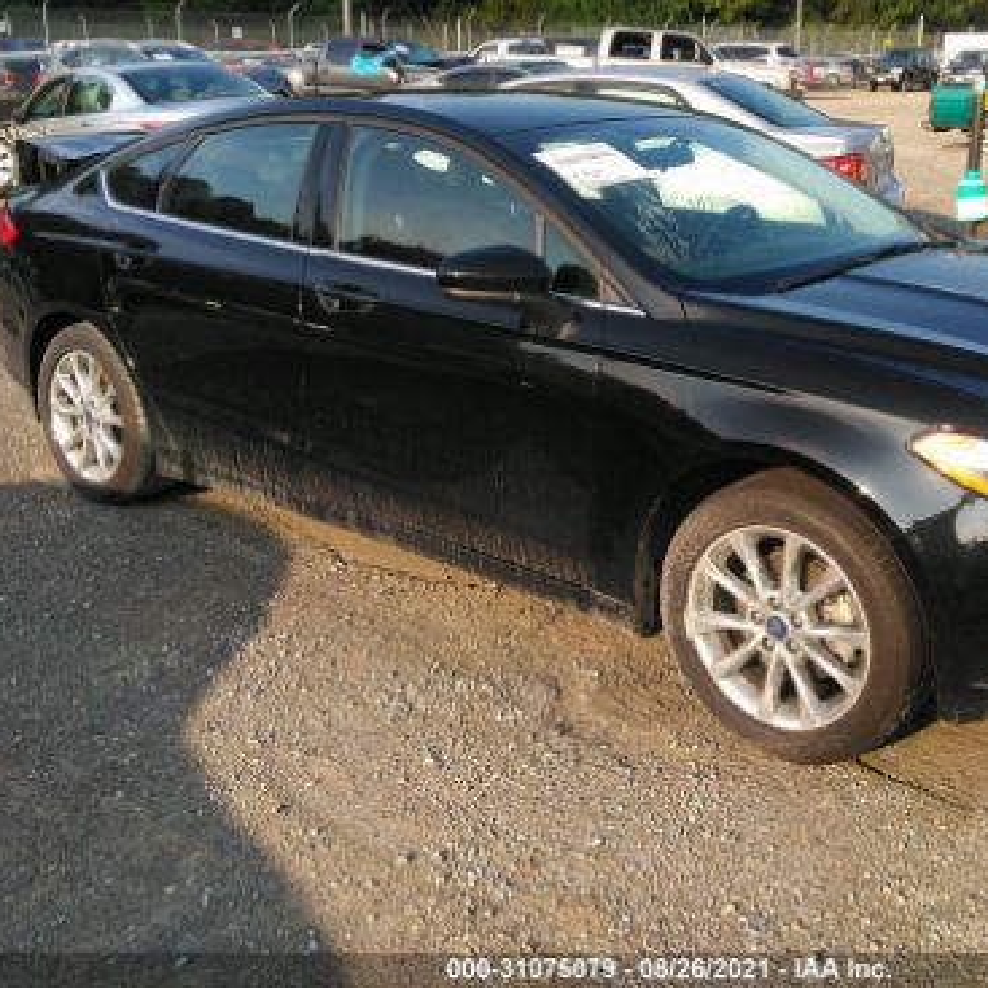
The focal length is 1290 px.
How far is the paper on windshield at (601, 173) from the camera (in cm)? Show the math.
Edges: (534, 155), (654, 172)
Real span ≈ 35.7 cm
Apparent span = sqrt((654 - 534)^2 + (172 - 155)^2) = 121 px
Distance from the camera = focal length * real span / apparent span = 1290 * 35.7 / 121 = 380.6 cm
